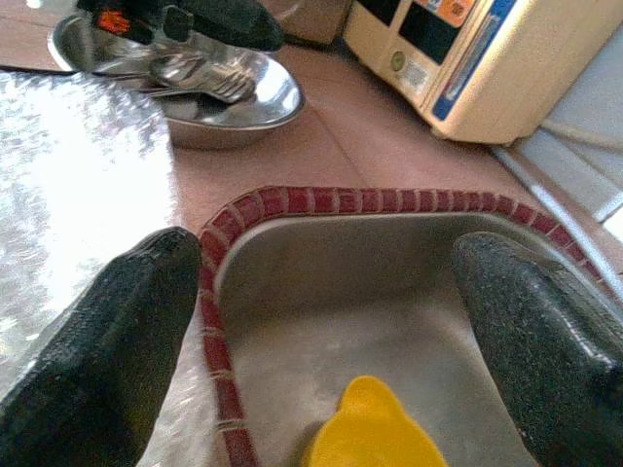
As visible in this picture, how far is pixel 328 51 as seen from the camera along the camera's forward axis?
18.80 inches

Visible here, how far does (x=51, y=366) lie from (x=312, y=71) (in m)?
0.41

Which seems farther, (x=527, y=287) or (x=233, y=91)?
(x=233, y=91)

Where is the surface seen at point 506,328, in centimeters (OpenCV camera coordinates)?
(4.0, 2.0, 7.6)

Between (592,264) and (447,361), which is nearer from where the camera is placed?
(592,264)

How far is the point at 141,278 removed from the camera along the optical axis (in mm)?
69

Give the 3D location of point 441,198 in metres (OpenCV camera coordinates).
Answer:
(0.112, -0.024, 0.321)

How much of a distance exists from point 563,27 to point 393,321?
11.85 inches

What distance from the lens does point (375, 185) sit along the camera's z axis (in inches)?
11.76

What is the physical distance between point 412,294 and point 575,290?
1.145 ft

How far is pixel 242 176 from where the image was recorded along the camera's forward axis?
25.0 cm

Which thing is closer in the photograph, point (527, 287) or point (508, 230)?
point (527, 287)

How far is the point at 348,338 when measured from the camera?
37.7 centimetres

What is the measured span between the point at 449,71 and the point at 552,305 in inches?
12.82

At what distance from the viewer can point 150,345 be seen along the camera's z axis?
0.07 meters

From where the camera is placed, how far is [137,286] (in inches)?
2.66

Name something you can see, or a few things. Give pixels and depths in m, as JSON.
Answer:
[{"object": "yellow cup", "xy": [369, 428], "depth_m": 0.282}]

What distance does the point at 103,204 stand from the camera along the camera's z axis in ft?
0.50
